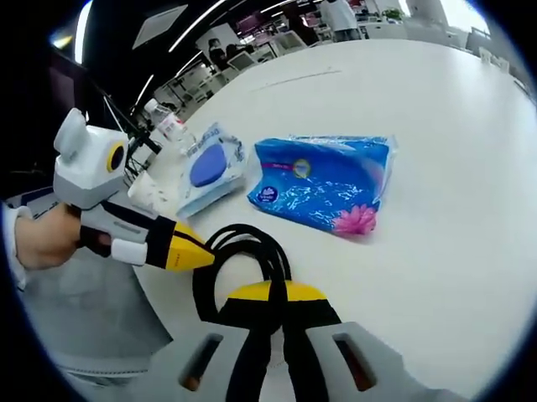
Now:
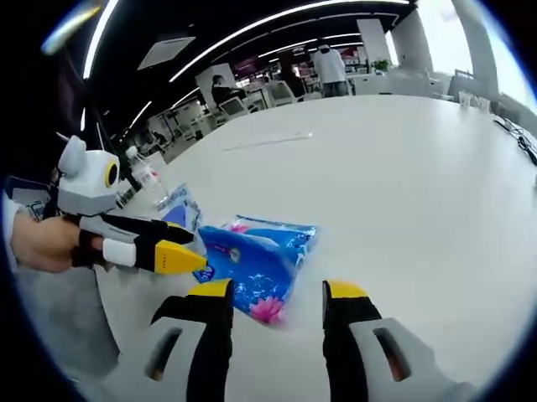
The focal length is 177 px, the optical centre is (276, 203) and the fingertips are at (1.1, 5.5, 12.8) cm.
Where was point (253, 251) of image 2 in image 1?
[326, 159]
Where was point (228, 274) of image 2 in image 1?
[295, 191]
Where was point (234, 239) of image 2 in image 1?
[301, 148]
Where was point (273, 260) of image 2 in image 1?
[351, 165]
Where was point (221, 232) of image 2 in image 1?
[286, 143]
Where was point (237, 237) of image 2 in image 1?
[304, 146]
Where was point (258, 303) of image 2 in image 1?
[342, 215]
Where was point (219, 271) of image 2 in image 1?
[283, 191]
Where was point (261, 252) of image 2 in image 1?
[336, 158]
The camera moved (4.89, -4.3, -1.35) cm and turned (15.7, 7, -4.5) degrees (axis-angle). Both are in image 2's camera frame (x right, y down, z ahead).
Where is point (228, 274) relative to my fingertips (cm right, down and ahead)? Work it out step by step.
In image 1: (295, 191)
Lens distortion: too large to triangulate
Depth ≈ 17.5 cm
Right of the camera ≈ -5.2 cm
Down from the camera ≈ 7.6 cm
Offset = (right, down, depth) - fingertips = (-5.2, 7.6, 17.5) - (1.1, 5.5, 12.8) = (-6.3, 2.1, 4.7) cm
Would closing now pinch that exact spot? no
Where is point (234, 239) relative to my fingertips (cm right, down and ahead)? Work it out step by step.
In image 1: (301, 148)
Lens distortion: small
With the camera's turn undone = (301, 148) rotated by (-15.7, -7, 4.5) degrees = (281, 200)
Disparity in x = 281 - 234 = 47 px
Pixels from centre = 281 - 276 = 5 px
Depth = (focal length * move right - pixels from centre * move ahead) / disparity = (177 * 4.89 - 5 * (-1.35)) / 47 = (865.53 - (-6.75)) / 47 = 872.28 / 47 = 18.6 cm
Right of the camera ≈ -4.6 cm
Down from the camera ≈ 3.9 cm
Offset = (right, down, depth) - fingertips = (-4.6, 3.9, 18.6) - (1.1, 5.5, 12.8) = (-5.7, -1.6, 5.8) cm
Would closing now pinch that exact spot? no
